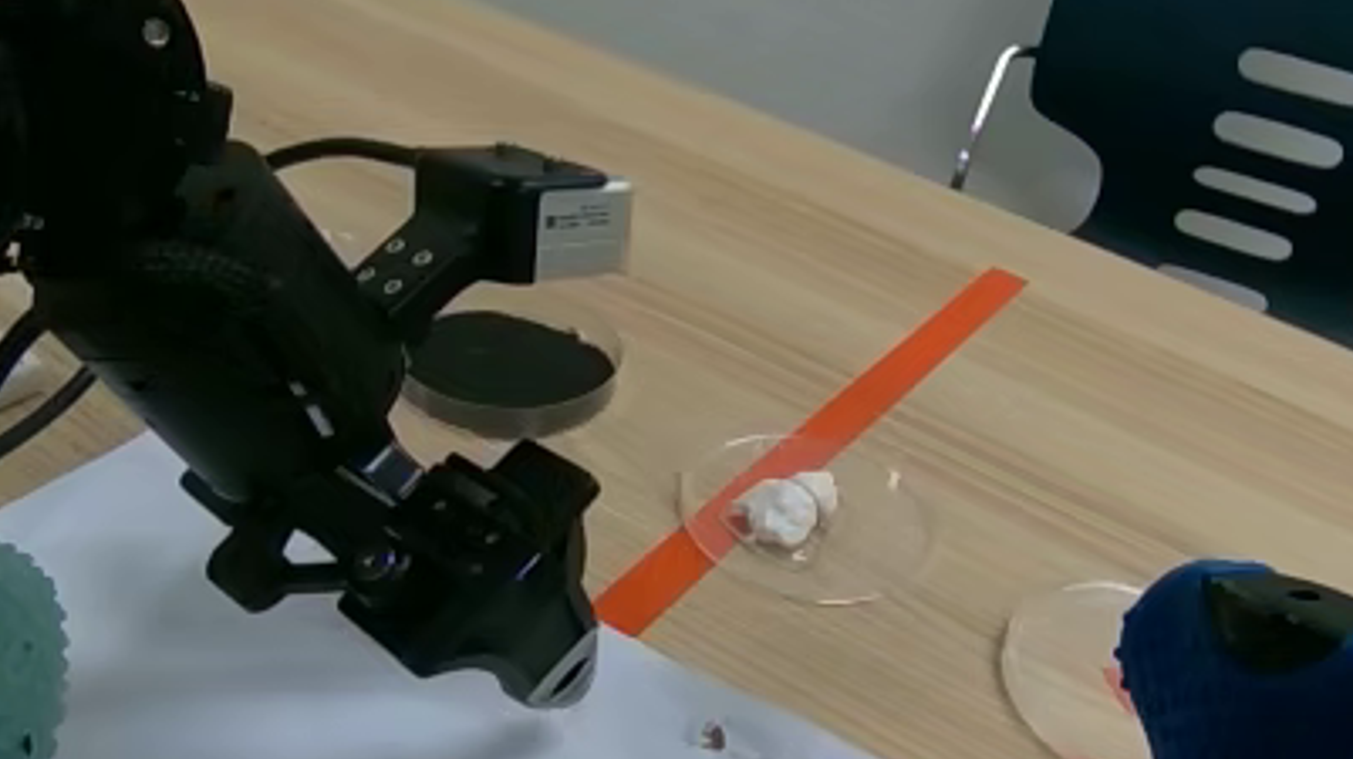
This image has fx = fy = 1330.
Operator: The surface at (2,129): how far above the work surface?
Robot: 183 mm
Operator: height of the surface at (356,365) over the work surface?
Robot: 124 mm
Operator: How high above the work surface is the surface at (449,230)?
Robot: 133 mm
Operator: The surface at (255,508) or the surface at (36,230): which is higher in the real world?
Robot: the surface at (36,230)
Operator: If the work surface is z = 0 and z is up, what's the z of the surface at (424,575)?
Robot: 74 mm
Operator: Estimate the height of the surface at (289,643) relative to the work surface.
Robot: 0 mm
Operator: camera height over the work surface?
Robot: 290 mm
